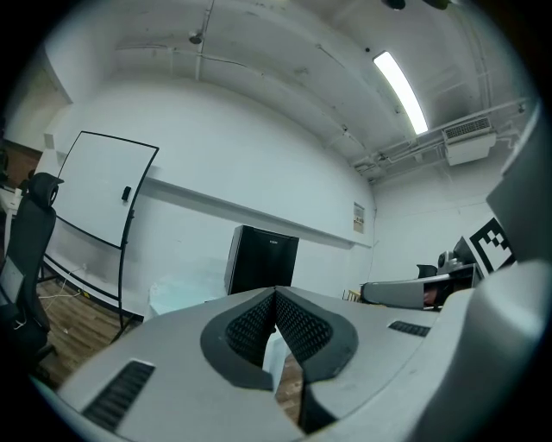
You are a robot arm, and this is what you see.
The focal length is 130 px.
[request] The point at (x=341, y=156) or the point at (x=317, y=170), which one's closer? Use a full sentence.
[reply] Comparing the point at (x=317, y=170) and the point at (x=341, y=156), the smaller distance from the camera belongs to the point at (x=317, y=170).
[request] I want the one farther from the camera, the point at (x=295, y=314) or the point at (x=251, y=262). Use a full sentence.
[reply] Seen from the camera, of the point at (x=295, y=314) and the point at (x=251, y=262) the further one is the point at (x=251, y=262).
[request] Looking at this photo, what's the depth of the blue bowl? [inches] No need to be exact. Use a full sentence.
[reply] This image doesn't seem to have a blue bowl in it.
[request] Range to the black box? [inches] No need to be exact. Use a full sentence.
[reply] The z-distance from the camera to the black box is 31 in.
